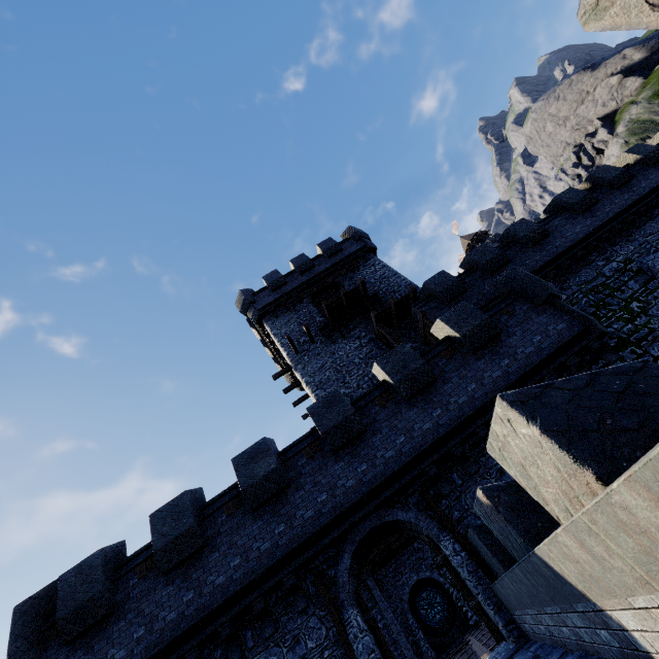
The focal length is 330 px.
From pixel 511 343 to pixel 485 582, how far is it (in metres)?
7.22

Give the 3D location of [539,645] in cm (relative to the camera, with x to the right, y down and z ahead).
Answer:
(388, 584, 610)

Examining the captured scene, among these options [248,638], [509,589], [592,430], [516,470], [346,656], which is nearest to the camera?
[592,430]

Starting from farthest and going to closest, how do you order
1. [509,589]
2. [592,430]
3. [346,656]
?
1. [346,656]
2. [509,589]
3. [592,430]

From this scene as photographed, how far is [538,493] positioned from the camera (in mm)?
3438

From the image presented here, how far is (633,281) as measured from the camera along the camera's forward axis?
15.7 m

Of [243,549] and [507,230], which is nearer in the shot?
[243,549]

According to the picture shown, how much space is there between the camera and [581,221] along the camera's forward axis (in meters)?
18.4

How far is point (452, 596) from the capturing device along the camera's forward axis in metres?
21.5

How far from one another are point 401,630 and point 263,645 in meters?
15.5

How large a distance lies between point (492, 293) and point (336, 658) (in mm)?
15491

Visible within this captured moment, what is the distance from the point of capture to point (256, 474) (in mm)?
10500

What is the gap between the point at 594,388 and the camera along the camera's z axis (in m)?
2.87

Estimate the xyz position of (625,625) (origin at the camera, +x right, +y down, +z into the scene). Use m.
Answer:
(2.47, 2.47, 2.75)

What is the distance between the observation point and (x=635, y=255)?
1656cm

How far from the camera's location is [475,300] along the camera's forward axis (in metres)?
16.8

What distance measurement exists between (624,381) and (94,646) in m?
13.8

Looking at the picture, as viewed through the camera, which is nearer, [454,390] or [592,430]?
[592,430]

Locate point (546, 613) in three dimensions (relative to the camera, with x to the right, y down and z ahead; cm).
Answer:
(310, 406, 471)

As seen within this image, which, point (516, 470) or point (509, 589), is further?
point (509, 589)

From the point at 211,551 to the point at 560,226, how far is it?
73.9 feet

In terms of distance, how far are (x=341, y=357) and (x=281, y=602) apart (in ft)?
40.3

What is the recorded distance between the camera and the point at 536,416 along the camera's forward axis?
2846mm
